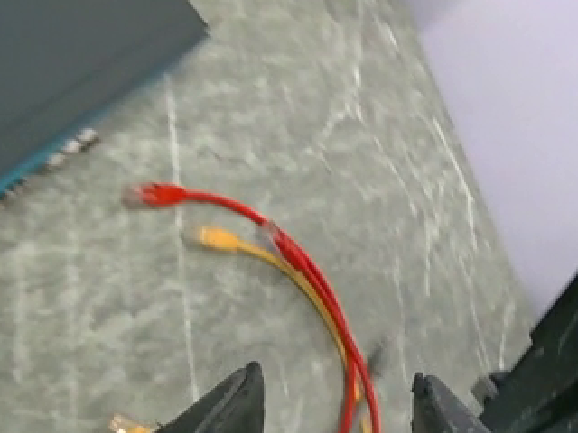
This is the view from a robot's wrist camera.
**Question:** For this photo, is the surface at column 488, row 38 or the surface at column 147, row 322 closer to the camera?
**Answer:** surface at column 147, row 322

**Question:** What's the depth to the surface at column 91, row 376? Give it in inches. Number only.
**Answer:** 15.4

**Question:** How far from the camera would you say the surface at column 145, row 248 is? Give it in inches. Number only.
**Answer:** 17.7

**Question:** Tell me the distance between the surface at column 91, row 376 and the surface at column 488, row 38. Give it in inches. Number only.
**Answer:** 23.8

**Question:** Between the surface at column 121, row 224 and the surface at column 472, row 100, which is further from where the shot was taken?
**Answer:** surface at column 472, row 100

